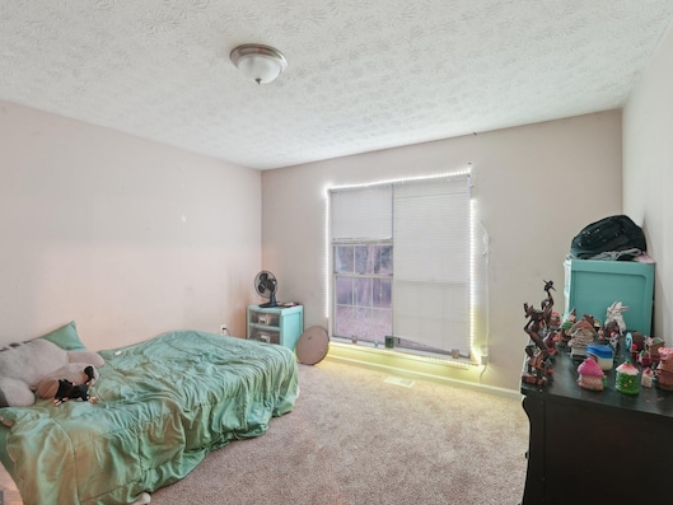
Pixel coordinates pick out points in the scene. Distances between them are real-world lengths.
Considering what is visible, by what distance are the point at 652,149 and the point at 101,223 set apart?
419cm

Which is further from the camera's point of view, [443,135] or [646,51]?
[443,135]

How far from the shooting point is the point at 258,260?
4.72 metres

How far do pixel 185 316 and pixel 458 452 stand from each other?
3.00 meters

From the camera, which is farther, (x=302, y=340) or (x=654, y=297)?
(x=302, y=340)

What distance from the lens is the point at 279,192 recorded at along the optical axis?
15.0 ft

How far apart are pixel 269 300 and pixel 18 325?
7.99 ft

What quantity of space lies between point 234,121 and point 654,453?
315cm

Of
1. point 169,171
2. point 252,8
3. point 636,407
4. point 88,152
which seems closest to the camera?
point 636,407

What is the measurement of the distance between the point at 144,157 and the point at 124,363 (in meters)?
2.02

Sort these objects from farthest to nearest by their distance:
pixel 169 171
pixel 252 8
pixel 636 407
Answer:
pixel 169 171 > pixel 252 8 > pixel 636 407

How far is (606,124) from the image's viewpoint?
2.74 meters

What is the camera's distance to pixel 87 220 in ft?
9.58

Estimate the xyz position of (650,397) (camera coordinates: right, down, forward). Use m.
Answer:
(1.07, 0.50, 1.17)

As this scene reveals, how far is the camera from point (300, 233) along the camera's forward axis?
4.41m

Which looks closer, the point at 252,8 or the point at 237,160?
the point at 252,8

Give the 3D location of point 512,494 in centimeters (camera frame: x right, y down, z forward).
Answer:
(99, 138, 193)

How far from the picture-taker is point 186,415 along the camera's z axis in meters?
2.12

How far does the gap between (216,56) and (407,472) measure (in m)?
2.78

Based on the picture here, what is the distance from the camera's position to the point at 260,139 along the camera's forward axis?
3323 millimetres

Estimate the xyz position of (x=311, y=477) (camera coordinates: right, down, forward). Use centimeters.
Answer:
(-16, 139, 205)

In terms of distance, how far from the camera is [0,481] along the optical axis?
1.66m

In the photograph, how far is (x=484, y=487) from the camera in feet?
6.52
